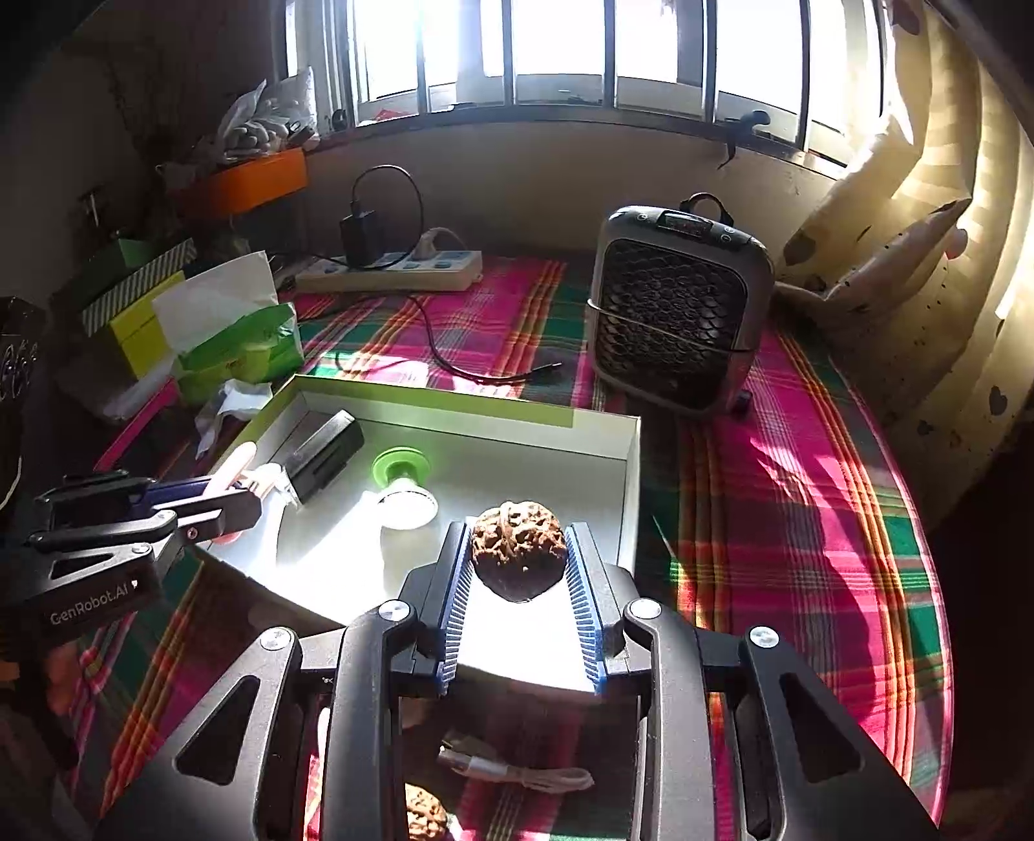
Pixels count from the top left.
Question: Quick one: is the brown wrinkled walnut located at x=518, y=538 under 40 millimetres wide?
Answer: yes

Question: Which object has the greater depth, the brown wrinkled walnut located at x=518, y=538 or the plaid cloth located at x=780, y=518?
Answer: the plaid cloth

